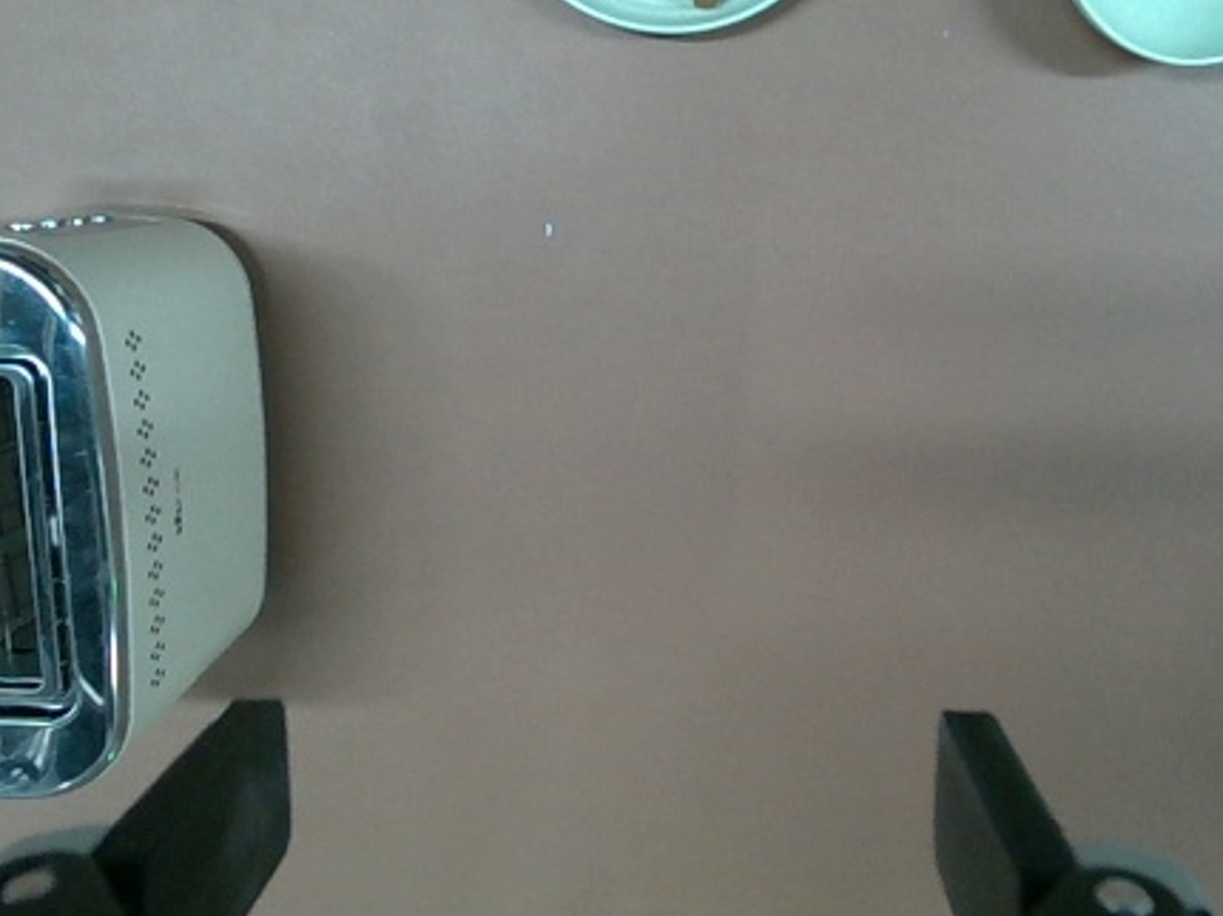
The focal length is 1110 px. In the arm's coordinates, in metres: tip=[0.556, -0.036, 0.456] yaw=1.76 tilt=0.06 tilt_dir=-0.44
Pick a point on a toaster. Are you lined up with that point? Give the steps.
Toaster: at (63, 371)
Going straight down, the gripper lands at: (692, 356)
Gap right in the picture ≈ -0.252 m
Gap up in the picture ≈ 0.022 m
Picture right, in the arm's axes = (cos(yaw), sin(yaw)) = (cos(1.76), sin(1.76)) = (-0.188, 0.982)
Picture up, in the arm's axes = (-sin(yaw), cos(yaw)) = (-0.982, -0.188)
Move = gap right × picture right + gap up × picture up = -0.252 × (-0.188, 0.982) + 0.022 × (-0.982, -0.188) = (0.026, -0.252) m
Target = tip + move = (0.556, -0.036) + (0.026, -0.252) = (0.582, -0.288) m
Distance to move = √(0.026² + (-0.252)²) = 0.253 m
Lined up (within 0.02 m)? 0.253 ≥ 0.02, so no
